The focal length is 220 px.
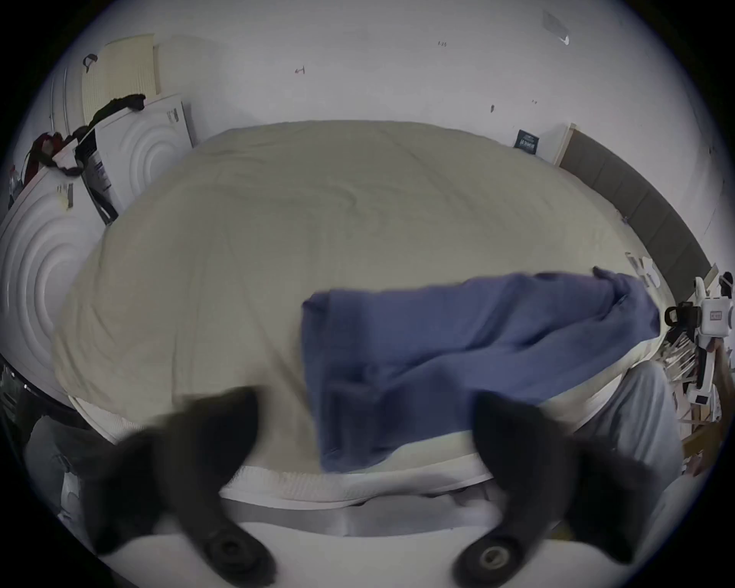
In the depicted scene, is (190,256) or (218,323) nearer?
(218,323)

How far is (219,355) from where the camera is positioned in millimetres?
155

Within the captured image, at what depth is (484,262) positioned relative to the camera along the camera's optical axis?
9.56 inches

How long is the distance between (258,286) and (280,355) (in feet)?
0.26

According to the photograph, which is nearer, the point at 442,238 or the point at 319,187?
the point at 442,238

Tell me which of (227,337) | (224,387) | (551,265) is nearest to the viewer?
(224,387)

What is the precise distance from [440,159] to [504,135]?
2.972 ft

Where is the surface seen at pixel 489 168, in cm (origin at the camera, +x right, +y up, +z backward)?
(32.6, 34.2, -46.1)

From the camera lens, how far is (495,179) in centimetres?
41.3

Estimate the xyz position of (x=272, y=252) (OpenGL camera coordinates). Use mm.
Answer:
(-108, 48, -226)

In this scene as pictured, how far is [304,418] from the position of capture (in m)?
0.14

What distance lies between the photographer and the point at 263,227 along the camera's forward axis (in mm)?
252

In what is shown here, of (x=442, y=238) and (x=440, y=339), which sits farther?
(x=442, y=238)

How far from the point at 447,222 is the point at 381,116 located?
0.92 m

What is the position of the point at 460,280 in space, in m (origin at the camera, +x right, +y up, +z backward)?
(0.100, 0.016, -0.221)

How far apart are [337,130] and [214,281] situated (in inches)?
25.02

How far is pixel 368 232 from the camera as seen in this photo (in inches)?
10.07

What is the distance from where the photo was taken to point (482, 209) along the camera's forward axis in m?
0.32

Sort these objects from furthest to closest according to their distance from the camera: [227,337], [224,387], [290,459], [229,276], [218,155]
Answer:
[218,155] → [229,276] → [227,337] → [224,387] → [290,459]

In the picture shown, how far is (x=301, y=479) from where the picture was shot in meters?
0.11

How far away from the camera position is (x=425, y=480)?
0.12 metres

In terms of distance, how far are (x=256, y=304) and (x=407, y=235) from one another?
0.617 feet

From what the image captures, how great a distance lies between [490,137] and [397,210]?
113.1cm
